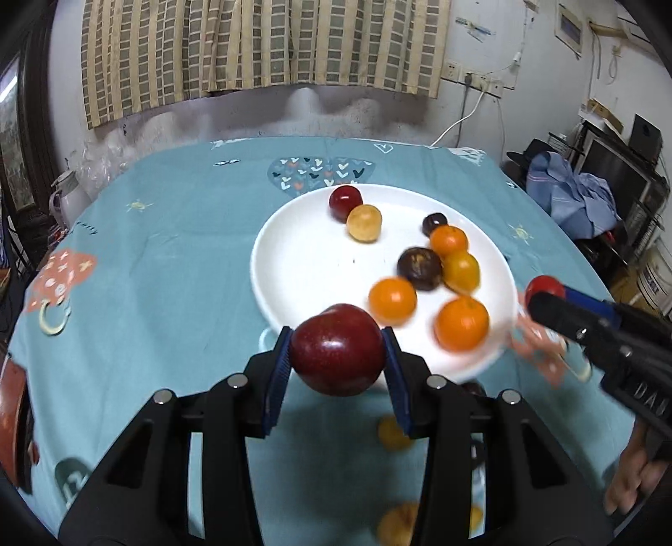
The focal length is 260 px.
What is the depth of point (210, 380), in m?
0.164
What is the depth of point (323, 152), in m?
0.449
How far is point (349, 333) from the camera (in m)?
0.096
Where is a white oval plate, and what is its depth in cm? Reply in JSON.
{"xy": [268, 268], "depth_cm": 22.1}
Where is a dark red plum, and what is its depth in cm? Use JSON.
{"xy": [337, 349], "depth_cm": 9.2}
